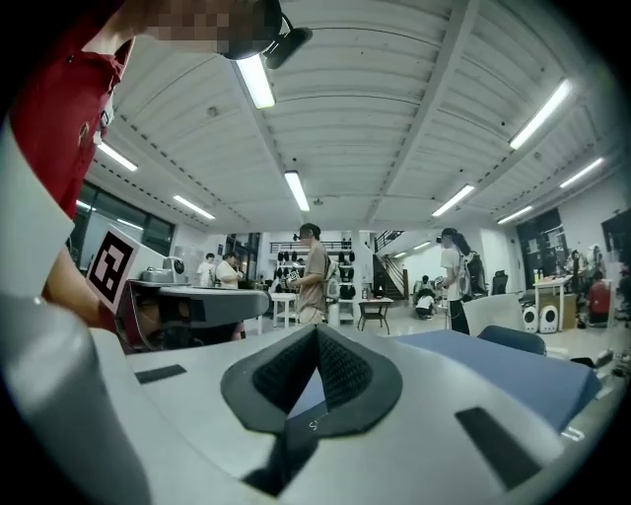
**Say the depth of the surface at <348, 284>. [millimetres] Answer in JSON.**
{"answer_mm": 3600}

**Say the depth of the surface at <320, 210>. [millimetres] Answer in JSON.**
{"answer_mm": 3965}

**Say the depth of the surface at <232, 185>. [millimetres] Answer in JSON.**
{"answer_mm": 2761}

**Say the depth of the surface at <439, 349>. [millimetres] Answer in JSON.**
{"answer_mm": 360}

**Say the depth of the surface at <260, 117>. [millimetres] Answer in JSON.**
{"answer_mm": 1377}

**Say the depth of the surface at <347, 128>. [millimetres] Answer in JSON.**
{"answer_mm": 1642}

